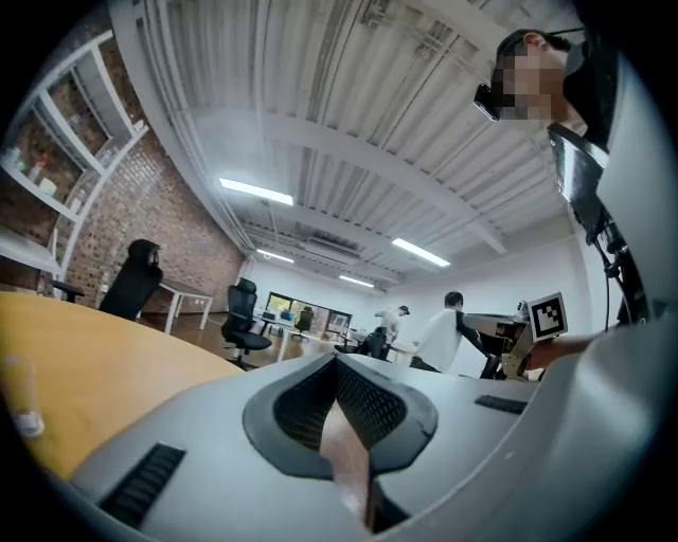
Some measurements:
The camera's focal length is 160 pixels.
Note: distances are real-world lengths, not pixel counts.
Euclidean the spot at (384, 292)–the spot at (192, 250) = 18.9ft.
lens-to-spot at (366, 291) distance = 19.0ft.
the spot at (458, 162) z-depth = 4.6ft.
measured distance the spot at (366, 291) to the spot at (291, 232) = 10.9ft.
distance camera to the spot at (192, 250) = 8.8ft.
